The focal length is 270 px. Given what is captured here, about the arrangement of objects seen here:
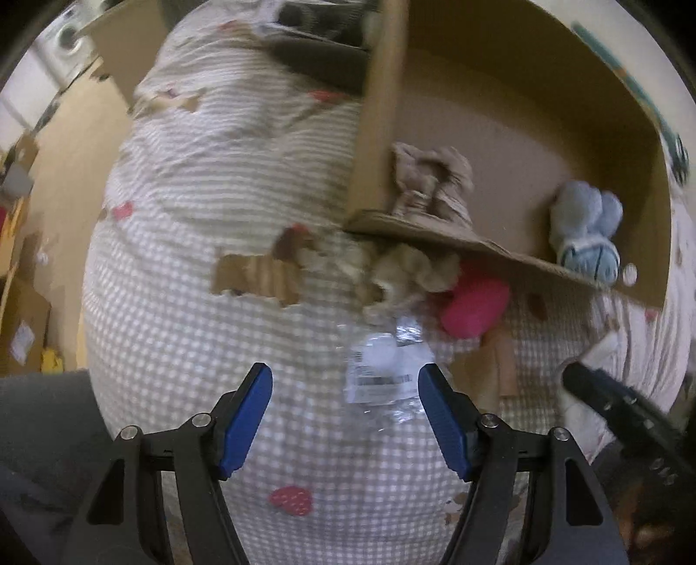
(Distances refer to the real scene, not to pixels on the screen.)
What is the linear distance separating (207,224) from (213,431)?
131 millimetres

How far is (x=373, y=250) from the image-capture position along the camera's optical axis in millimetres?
136

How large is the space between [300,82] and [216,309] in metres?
0.196

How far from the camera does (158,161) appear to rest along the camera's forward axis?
157 millimetres

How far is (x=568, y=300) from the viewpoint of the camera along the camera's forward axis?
0.184 m

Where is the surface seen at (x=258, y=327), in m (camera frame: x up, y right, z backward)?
(-0.018, -0.048, -0.144)

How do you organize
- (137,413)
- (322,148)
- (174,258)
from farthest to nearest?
(322,148)
(174,258)
(137,413)

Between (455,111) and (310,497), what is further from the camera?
(455,111)

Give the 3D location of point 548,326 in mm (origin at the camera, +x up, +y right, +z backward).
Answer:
(-25, 169, -174)

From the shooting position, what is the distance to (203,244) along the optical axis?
15.0 centimetres

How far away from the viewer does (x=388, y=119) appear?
6.9 centimetres

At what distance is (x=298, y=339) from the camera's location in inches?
5.69

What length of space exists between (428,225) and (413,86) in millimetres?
160

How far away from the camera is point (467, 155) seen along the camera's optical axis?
0.547ft

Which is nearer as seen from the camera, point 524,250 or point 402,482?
point 402,482

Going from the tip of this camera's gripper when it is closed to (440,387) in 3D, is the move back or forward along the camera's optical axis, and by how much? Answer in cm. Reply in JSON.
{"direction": "back", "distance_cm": 3.8}

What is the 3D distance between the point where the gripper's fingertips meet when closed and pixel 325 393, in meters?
0.020

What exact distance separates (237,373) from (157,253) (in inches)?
3.73

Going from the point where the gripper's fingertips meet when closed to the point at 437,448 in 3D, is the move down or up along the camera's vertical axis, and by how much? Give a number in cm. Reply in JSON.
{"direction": "down", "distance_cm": 5.3}

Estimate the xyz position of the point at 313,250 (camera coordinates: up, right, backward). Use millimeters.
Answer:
(26, -18, -151)

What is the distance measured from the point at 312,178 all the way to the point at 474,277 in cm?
11.8

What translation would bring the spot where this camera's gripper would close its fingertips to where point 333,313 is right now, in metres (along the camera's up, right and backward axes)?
(0.025, -0.006, -0.019)

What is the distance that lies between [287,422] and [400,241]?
10.7 cm

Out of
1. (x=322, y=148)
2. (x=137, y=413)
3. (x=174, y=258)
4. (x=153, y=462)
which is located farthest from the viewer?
(x=322, y=148)

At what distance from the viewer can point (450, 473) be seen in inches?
5.03

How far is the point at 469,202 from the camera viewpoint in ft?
0.561

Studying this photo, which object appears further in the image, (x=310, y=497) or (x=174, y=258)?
(x=174, y=258)
